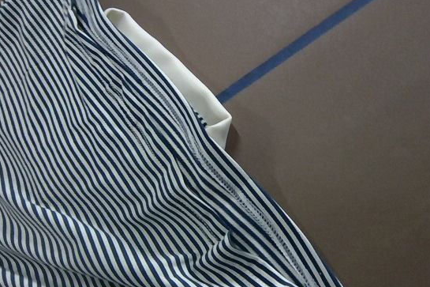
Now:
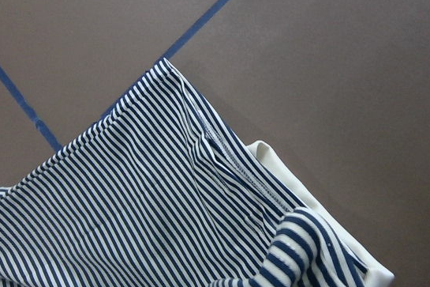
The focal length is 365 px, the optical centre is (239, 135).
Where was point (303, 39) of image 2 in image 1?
[386, 133]
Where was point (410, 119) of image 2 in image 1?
out of view
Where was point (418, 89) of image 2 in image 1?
out of view
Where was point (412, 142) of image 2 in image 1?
out of view
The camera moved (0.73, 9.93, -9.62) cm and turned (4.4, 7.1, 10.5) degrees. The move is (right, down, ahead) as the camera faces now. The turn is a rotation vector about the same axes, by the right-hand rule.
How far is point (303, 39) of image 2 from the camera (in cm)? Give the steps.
In image 1: (386, 133)
Lens distortion: small
Corrected for the turn = (386, 133) rotated by (-4.4, -7.1, -10.5) degrees = (336, 139)
Shift in y = 139 - 39 = 100 px
Pixels from centre = 139 - 135 = 4 px
Depth = (focal length · move down - pixels from centre · move ahead) / shift = (365 · 9.93 - 4 · (-9.62)) / 100 = (3624.45 - (-38.48)) / 100 = 3662.93 / 100 = 36.6 cm
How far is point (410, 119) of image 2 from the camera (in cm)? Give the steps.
In image 1: out of view, so can't triangulate
Depth ≈ 32.3 cm
